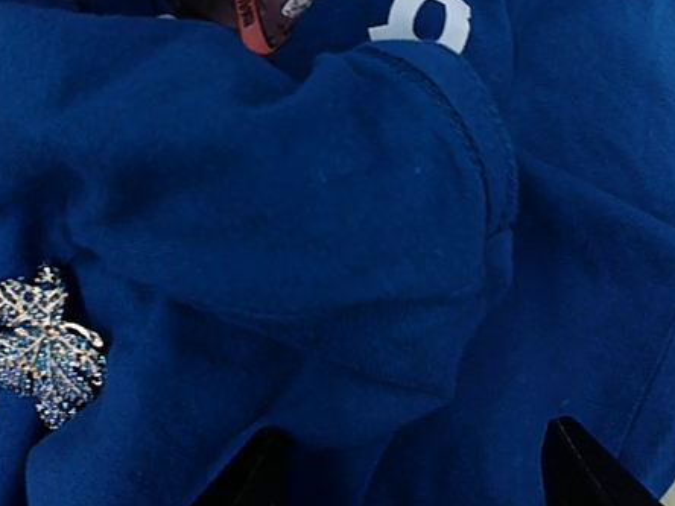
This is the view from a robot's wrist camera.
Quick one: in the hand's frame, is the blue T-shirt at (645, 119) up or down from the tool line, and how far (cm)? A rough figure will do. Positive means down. -4
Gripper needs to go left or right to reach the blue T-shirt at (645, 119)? right
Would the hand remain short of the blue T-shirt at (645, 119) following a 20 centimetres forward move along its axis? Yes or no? no
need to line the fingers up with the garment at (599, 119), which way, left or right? right
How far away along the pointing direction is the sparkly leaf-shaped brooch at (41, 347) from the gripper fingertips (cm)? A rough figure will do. 1
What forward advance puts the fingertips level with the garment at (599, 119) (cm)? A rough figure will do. 9
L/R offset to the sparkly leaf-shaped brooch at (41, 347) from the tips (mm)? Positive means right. -86
